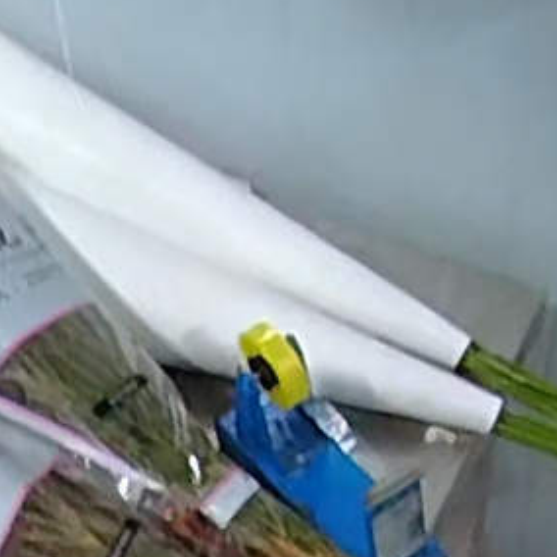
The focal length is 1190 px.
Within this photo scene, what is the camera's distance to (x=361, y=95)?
1039 millimetres

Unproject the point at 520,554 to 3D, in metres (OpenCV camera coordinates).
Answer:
(0.269, 0.305, 1.296)

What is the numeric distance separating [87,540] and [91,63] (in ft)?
1.582

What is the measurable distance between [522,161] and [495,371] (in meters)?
0.235

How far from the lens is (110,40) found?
104.6cm

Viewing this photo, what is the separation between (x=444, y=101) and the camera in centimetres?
103.9

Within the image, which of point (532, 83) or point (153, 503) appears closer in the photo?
point (153, 503)

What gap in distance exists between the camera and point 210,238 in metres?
0.965

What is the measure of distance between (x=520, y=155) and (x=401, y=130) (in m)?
0.108

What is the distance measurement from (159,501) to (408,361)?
226mm

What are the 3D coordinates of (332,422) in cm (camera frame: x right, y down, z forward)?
(3.7, 9.8, 80.0)

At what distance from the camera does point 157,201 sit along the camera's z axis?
976 mm

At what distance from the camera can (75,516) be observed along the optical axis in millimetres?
762

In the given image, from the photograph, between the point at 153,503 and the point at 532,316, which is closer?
the point at 153,503

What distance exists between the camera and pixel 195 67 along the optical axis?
1.028m

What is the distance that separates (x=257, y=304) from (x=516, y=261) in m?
0.348

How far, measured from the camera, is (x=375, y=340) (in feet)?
3.016

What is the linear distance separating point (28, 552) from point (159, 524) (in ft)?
0.309

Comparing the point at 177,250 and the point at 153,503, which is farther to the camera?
the point at 177,250

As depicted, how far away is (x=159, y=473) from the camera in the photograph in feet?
2.545

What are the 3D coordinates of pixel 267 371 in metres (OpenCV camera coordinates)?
(-0.007, 0.063, 0.793)
